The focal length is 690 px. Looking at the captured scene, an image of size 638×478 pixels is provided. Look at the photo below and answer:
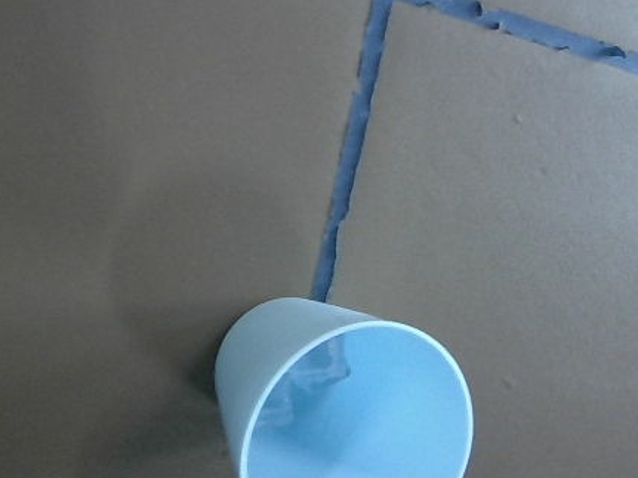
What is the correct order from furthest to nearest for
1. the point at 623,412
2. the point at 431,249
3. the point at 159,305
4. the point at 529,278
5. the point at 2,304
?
the point at 623,412
the point at 529,278
the point at 431,249
the point at 159,305
the point at 2,304

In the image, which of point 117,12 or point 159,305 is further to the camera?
point 159,305

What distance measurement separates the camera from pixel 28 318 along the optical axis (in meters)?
0.25

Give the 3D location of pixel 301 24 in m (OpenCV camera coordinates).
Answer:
(-0.007, -0.086, 0.273)

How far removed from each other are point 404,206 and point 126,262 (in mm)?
120

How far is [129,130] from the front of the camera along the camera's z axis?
0.25 m

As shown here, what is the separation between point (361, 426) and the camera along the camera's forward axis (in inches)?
10.45

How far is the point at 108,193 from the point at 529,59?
197mm

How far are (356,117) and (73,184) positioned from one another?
4.58 inches

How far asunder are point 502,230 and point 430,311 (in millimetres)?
52

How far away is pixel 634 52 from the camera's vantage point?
1.108ft

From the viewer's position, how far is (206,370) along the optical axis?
277 mm

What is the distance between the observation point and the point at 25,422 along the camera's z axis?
0.25 m

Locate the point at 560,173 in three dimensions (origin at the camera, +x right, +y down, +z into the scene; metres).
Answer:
(0.115, -0.031, 0.331)

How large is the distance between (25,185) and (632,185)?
282mm

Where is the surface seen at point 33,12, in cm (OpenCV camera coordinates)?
(-10.1, -8.0, 23.6)

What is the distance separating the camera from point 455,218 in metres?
0.31

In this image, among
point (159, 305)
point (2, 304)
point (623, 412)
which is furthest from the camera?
point (623, 412)

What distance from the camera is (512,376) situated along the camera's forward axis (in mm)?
335

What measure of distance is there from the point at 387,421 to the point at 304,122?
120mm

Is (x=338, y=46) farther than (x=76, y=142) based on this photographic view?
Yes

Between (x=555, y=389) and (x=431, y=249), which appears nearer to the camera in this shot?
(x=431, y=249)

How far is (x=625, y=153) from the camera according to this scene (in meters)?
0.34
